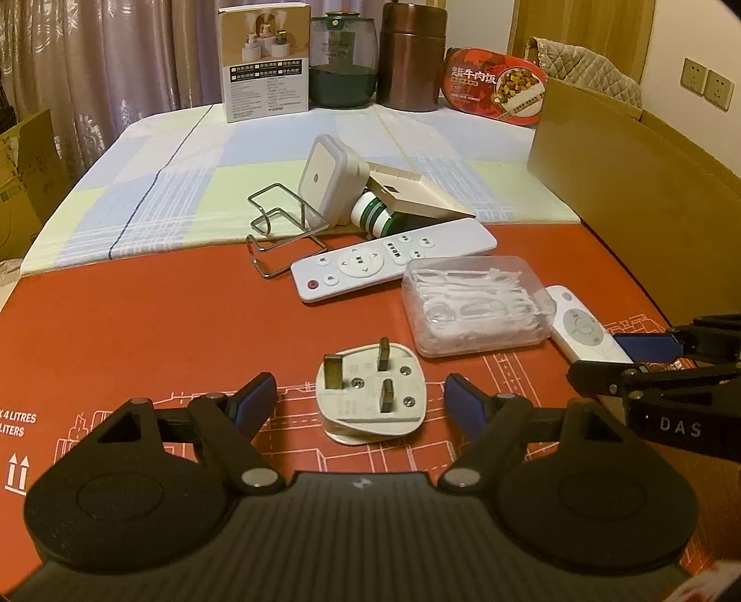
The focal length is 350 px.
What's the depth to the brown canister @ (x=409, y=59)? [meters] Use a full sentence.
The brown canister @ (x=409, y=59) appears at a camera distance of 0.459 m.

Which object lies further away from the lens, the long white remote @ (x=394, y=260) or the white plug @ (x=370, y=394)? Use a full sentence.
Between the long white remote @ (x=394, y=260) and the white plug @ (x=370, y=394), the more distant from the lens is the long white remote.

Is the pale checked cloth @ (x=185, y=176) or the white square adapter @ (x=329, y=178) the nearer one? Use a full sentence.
Between the pale checked cloth @ (x=185, y=176) and the white square adapter @ (x=329, y=178), the one that comes first in depth is the white square adapter.

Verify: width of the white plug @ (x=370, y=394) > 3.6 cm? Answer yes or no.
yes

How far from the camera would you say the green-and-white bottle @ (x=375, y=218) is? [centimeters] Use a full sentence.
The camera sees the green-and-white bottle @ (x=375, y=218) at a depth of 24.8 cm.

